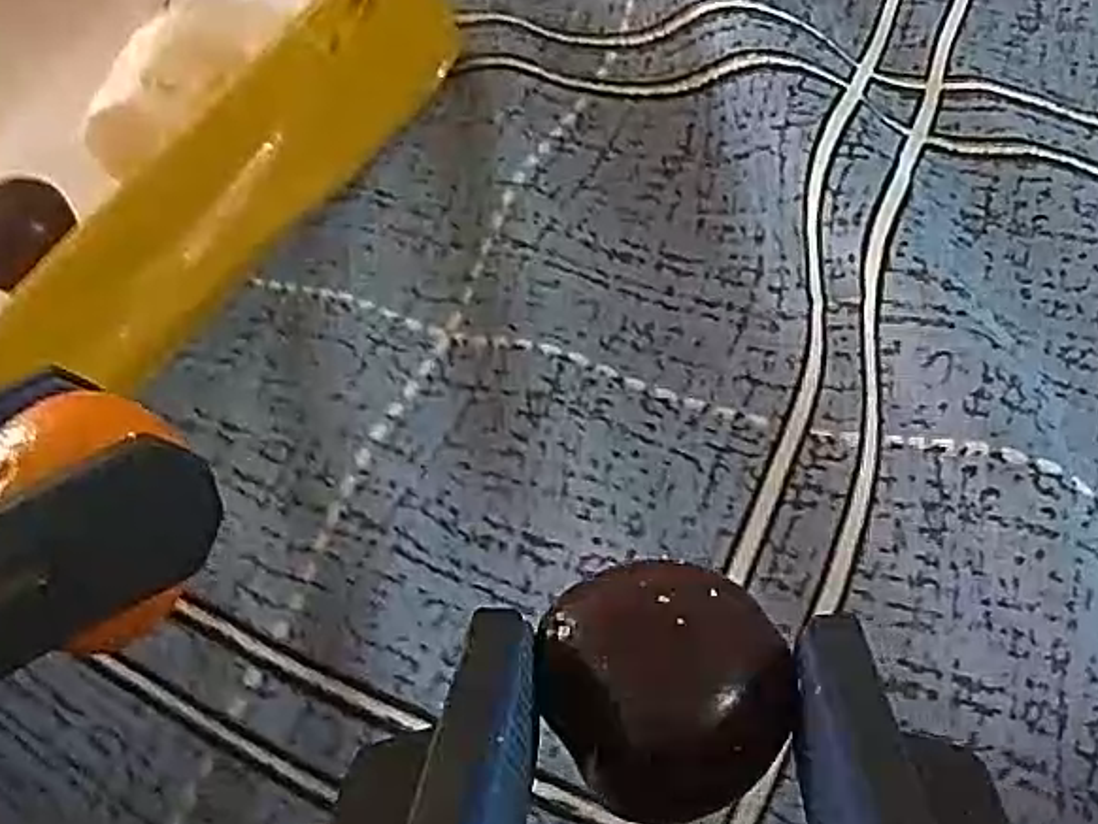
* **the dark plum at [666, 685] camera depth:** 11.0 centimetres
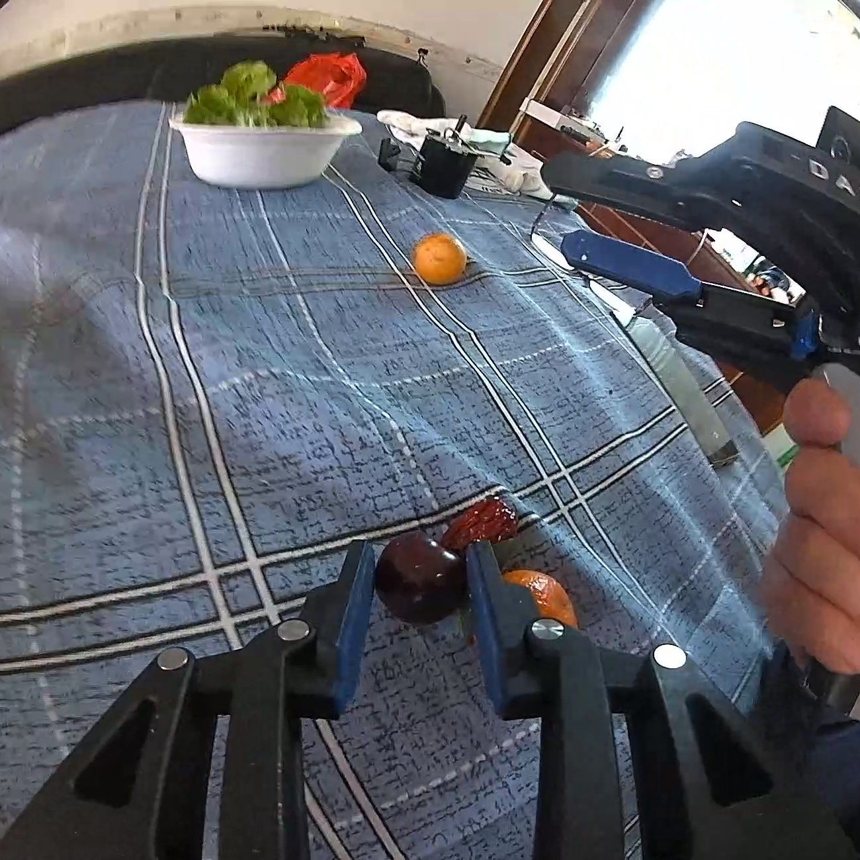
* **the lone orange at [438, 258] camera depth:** 23.1 centimetres
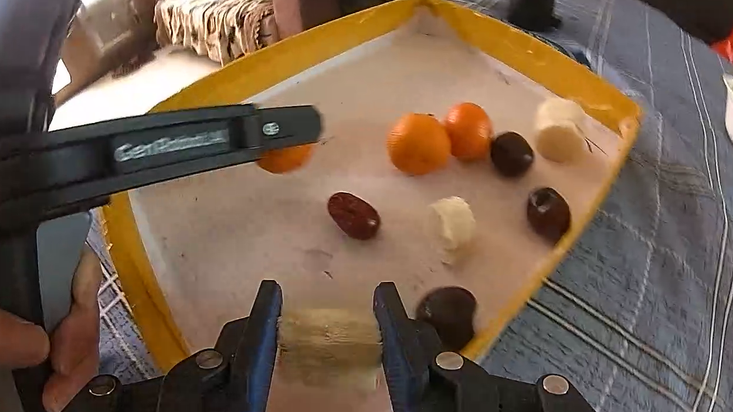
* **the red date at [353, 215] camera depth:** 18.2 centimetres
